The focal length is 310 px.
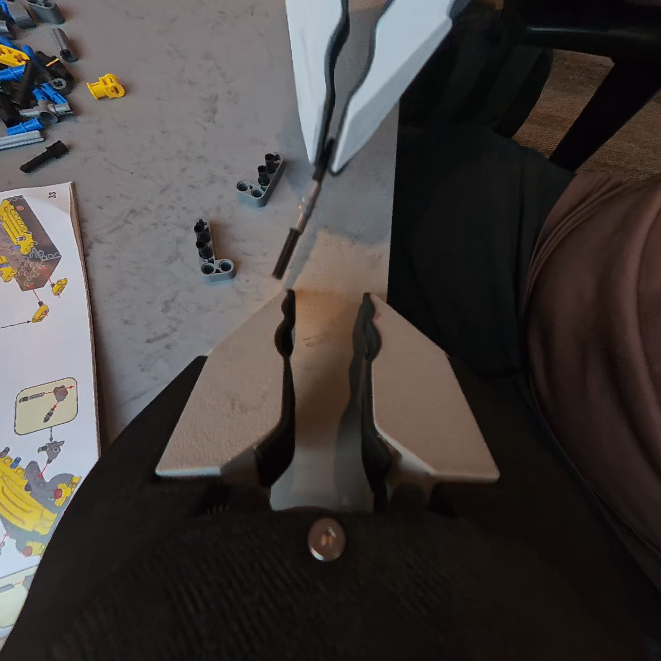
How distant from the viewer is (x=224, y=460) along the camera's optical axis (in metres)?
0.066

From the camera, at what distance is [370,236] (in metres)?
0.168

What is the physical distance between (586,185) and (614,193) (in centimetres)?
2.5

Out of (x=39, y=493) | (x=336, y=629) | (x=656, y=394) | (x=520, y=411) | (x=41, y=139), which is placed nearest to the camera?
(x=336, y=629)

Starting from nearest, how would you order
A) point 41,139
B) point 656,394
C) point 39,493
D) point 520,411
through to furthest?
point 39,493 → point 41,139 → point 656,394 → point 520,411

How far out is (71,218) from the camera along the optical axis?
0.146 metres

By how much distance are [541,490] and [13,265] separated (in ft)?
0.692

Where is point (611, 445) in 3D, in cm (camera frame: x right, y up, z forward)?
(19.0, -7.8, 21.0)

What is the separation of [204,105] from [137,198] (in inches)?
2.74

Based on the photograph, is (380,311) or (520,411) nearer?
(380,311)

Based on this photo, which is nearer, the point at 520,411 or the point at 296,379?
the point at 296,379

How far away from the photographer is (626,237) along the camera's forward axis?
211mm

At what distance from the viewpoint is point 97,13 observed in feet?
0.590

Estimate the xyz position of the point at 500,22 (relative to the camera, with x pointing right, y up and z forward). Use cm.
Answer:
(32.8, 59.2, 57.9)

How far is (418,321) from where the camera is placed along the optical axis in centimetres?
31.1

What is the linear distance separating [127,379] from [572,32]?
383 millimetres

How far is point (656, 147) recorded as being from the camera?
45.39 inches

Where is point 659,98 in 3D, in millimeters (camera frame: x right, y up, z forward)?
(1320, 931, 1215)

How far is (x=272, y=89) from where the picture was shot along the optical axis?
0.183 metres

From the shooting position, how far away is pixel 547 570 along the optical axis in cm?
5.0

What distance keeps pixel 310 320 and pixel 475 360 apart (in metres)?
0.196

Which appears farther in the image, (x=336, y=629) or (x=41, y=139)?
(x=41, y=139)

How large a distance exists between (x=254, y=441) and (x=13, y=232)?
166 millimetres
